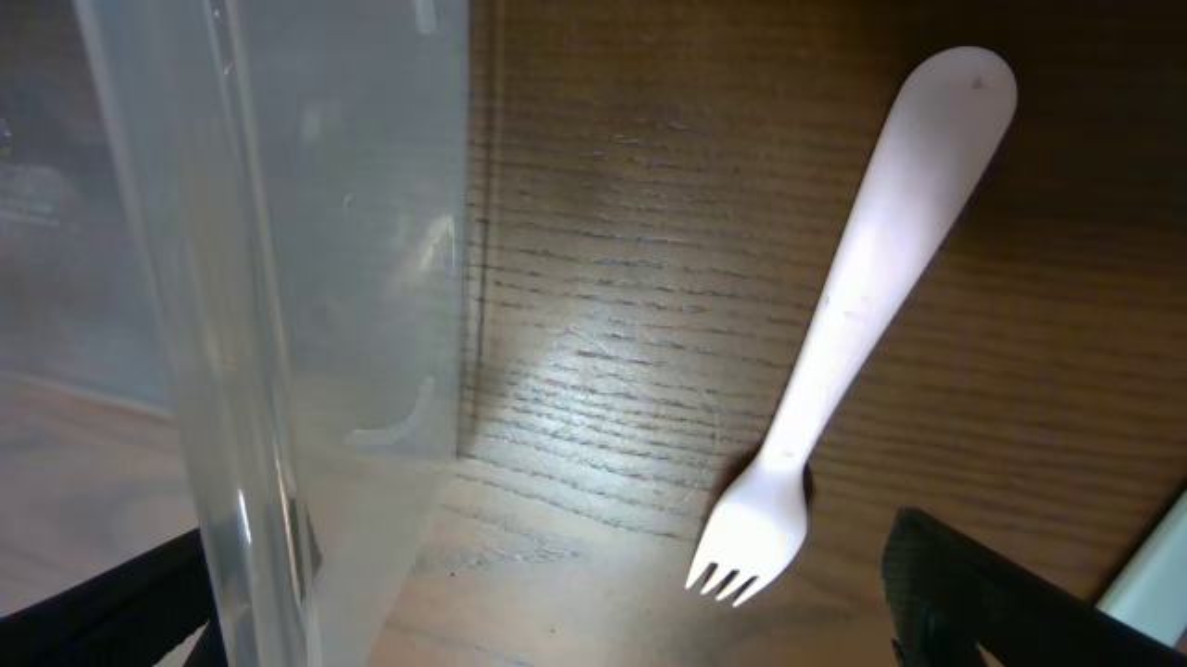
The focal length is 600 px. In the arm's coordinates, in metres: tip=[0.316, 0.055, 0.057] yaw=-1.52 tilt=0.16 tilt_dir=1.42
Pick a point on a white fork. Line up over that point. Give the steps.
White fork: at (950, 117)
Where the gripper would land: (629, 362)
Offset right in the picture ≈ 0.061 m
Offset up in the picture ≈ 0.063 m
Picture right, in the arm's axes = (cos(yaw), sin(yaw)) = (cos(-1.52), sin(-1.52)) = (0.051, -0.999)
Picture up, in the arm's axes = (-sin(yaw), cos(yaw)) = (0.999, 0.051)
Move = offset right × picture right + offset up × picture up = 0.061 × (0.051, -0.999) + 0.063 × (0.999, 0.051) = (0.066, -0.058) m
Goal = tip + move = (0.316, 0.055) + (0.066, -0.058) = (0.382, -0.003) m
Length of the move = √(0.066² + (-0.058)²) = 0.088 m
Lined up already (within 0.02 m)? 0.088 ≥ 0.02, so no
